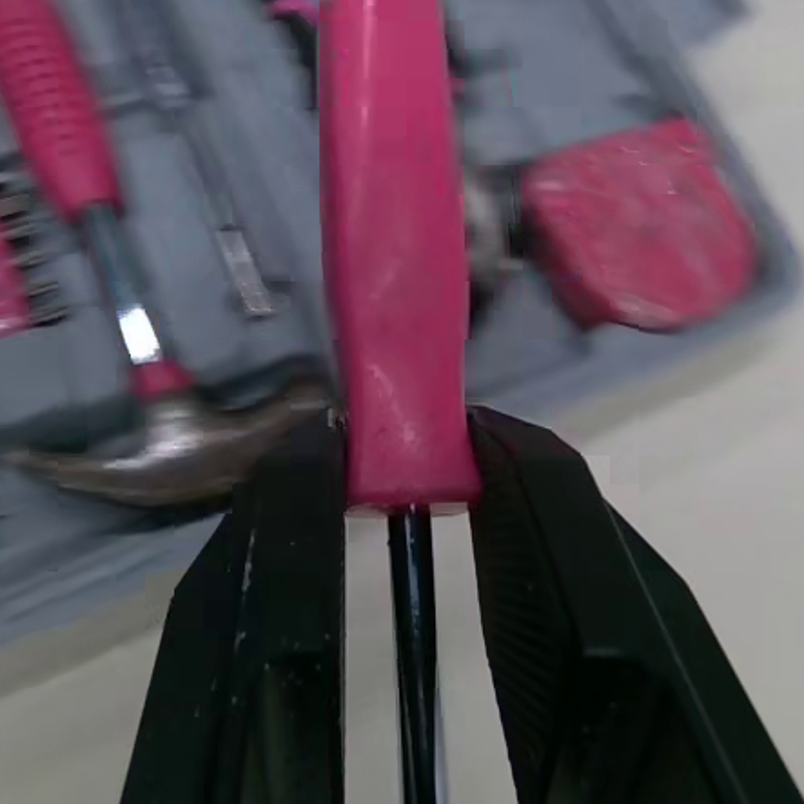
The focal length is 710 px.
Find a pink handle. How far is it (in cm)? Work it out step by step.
Location: (391, 176)
Edge pixels: (326, 239), (464, 231)
Span in pixels = √((464 - 326)² + (239 - 231)²) = 138 px
Physical span ≈ 2.0 cm
Distance = focal length × physical span / span in pixels = 710 × 2.0 / 138 = 10.3 cm
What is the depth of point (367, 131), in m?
0.100
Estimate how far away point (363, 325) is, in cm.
9.5
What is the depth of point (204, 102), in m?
0.180
